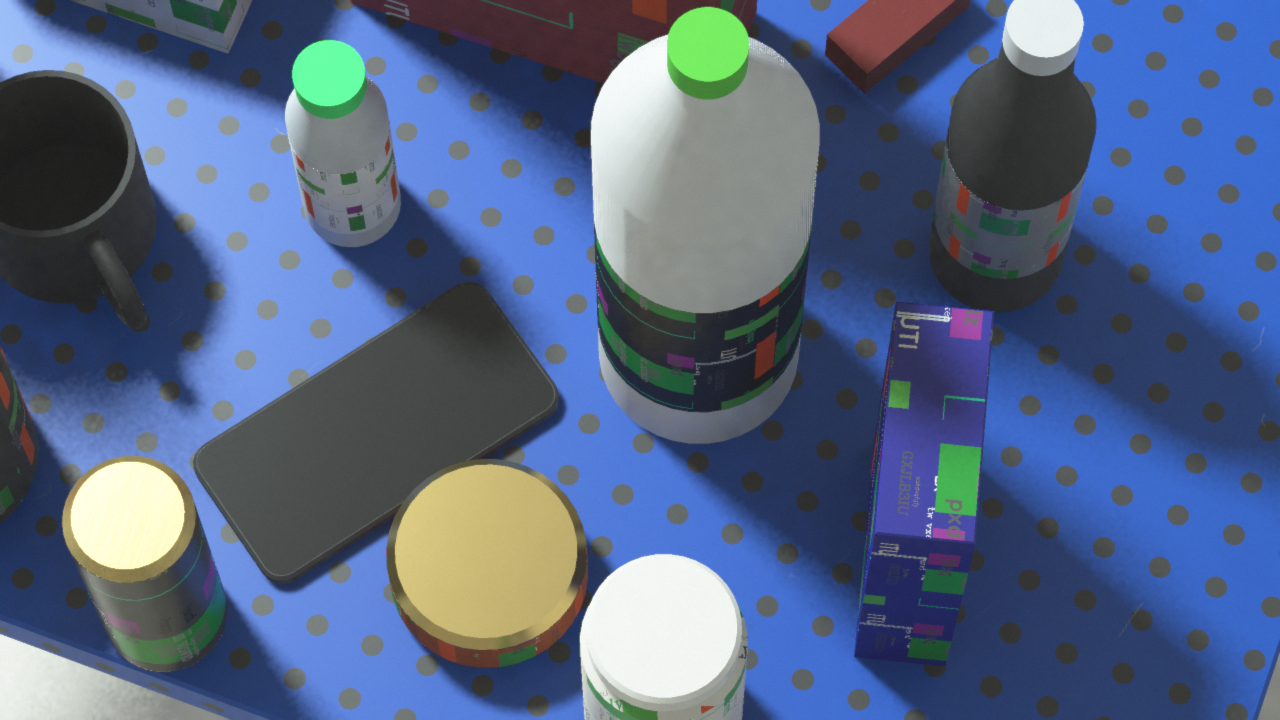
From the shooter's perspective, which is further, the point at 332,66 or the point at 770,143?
the point at 332,66

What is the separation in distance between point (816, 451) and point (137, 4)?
36.6 centimetres

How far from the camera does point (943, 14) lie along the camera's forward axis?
1.76 metres

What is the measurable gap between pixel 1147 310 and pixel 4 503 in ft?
1.66

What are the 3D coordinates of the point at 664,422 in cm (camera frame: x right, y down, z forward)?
(1.1, 2.7, 168.3)

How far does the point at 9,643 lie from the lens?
235.5 cm

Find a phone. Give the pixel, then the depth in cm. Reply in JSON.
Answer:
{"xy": [374, 431], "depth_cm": 169.4}

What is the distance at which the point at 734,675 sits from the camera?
1.55 metres

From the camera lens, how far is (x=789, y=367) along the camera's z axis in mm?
1678

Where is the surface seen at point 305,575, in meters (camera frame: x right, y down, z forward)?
(-0.144, 0.093, 1.680)

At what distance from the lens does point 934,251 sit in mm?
1713

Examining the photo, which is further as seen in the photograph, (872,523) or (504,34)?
(504,34)

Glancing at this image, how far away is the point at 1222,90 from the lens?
1.76 meters

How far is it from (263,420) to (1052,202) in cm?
35.6

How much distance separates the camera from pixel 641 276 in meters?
1.54

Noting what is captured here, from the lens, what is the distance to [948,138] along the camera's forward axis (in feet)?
5.30

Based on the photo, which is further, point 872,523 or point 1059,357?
point 1059,357

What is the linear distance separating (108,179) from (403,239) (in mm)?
135
